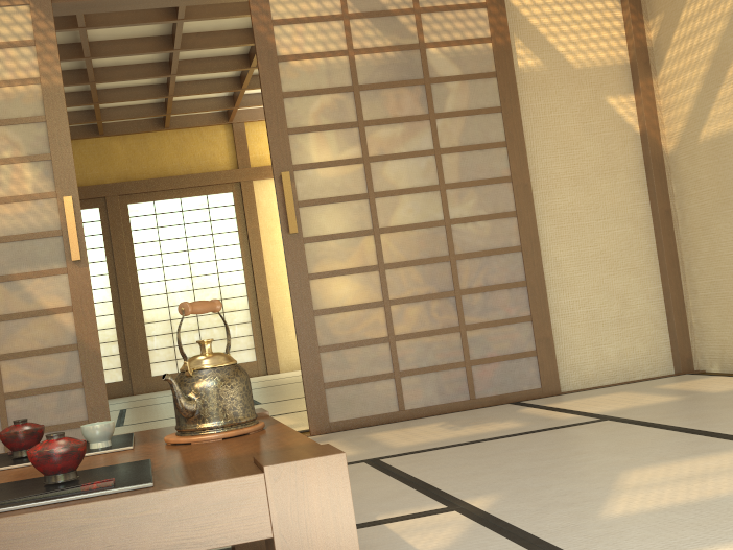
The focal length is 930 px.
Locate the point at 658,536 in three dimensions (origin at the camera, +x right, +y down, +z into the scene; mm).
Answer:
(617, 556, 1985)

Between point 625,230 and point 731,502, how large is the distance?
3033 mm

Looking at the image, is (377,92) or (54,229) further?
(377,92)

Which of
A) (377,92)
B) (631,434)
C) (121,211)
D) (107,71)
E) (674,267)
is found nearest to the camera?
(631,434)

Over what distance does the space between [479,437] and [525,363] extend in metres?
1.17

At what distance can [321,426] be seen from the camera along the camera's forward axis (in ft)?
14.7

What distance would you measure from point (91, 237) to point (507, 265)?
21.4ft

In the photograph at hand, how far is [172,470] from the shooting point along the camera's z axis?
154 cm

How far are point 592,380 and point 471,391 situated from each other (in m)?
0.72

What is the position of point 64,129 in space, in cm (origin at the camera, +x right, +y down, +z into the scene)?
(-142, -68, 430)

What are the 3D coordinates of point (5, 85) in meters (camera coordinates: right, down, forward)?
(-1.68, -0.89, 4.26)

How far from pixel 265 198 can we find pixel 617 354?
6.25 metres

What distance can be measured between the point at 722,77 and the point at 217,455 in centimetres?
375

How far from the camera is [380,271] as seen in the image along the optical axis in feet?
15.2

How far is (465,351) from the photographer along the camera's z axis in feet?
15.4

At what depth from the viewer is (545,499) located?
8.09 ft

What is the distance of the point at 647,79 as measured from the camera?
509 cm

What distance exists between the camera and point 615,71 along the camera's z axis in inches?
202

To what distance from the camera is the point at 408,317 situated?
15.2 feet

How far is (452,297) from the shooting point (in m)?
4.71

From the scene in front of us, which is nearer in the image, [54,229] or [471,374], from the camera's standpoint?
[54,229]

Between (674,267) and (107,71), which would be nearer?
(674,267)

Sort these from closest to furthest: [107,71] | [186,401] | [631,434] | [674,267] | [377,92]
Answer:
[186,401] < [631,434] < [377,92] < [674,267] < [107,71]
